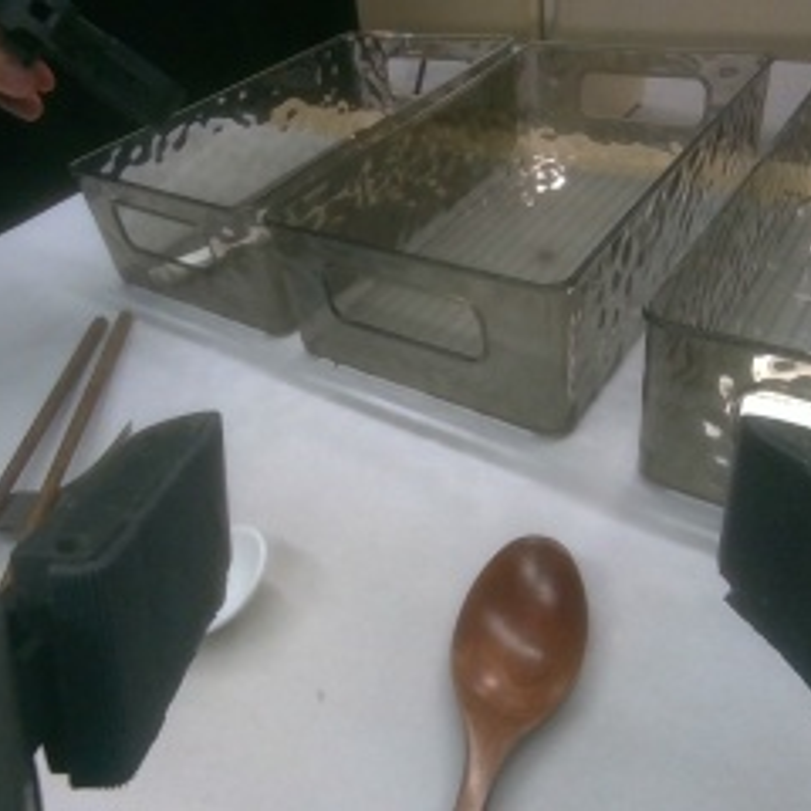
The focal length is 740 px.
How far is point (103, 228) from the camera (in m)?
0.437
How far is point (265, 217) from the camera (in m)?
0.332
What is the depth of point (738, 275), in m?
0.329
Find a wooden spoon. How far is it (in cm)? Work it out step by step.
Location: (515, 650)
Edges: (451, 672), (579, 672)
Span in pixels = 579 − 451 = 128 px
Physical span ≈ 3.9 cm
Depth = focal length × physical span / span in pixels = 740 × 3.9 / 128 = 22.5 cm
